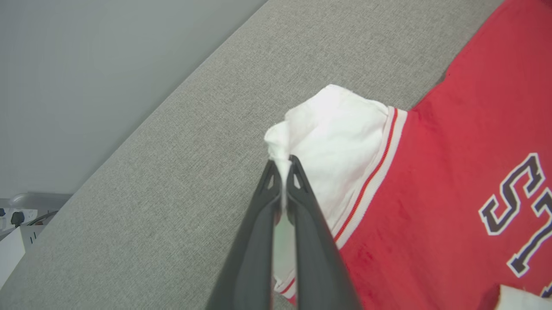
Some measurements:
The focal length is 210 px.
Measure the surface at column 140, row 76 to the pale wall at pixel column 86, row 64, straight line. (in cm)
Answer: Best guess: 8.3 cm.
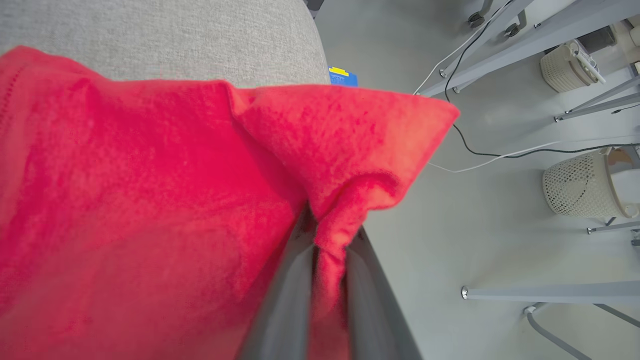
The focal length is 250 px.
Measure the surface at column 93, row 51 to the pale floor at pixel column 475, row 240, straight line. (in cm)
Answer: Best guess: 114.4 cm.
